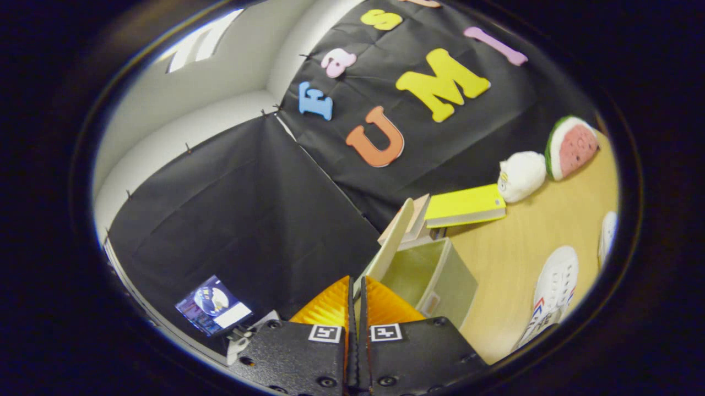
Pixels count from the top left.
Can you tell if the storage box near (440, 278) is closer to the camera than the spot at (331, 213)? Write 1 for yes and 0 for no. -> 1
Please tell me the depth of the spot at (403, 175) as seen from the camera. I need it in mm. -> Its depth is about 876 millimetres.
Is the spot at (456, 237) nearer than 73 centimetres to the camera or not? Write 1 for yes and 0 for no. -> 1
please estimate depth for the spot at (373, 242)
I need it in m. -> Maybe 1.136 metres.
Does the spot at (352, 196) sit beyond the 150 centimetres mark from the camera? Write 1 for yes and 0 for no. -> 0
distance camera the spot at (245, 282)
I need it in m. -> Roughly 0.788 metres.
